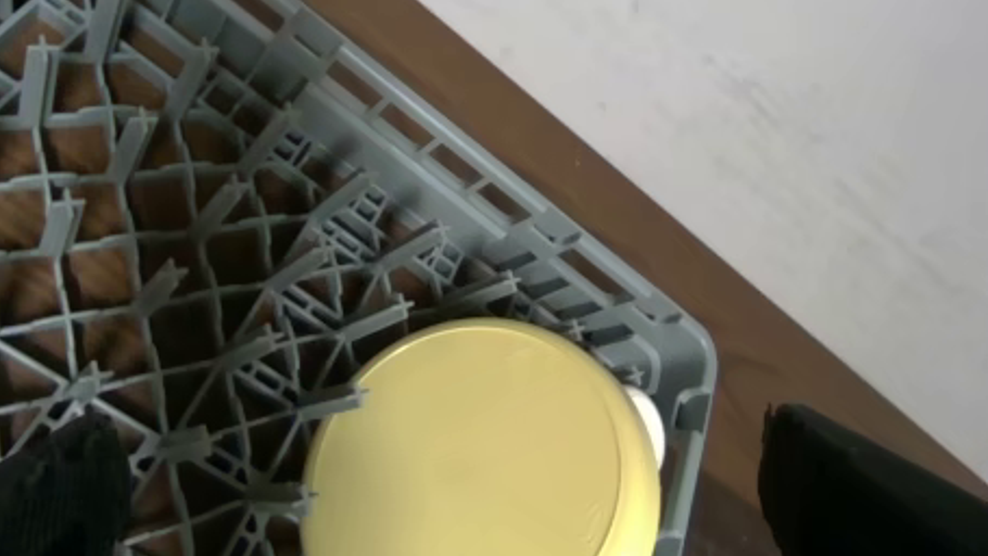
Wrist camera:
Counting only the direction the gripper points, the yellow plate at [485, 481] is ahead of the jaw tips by 7 inches.
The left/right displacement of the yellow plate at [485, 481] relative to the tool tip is 1 inch to the right.
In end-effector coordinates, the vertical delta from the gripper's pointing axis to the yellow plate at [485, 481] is 8 inches down.
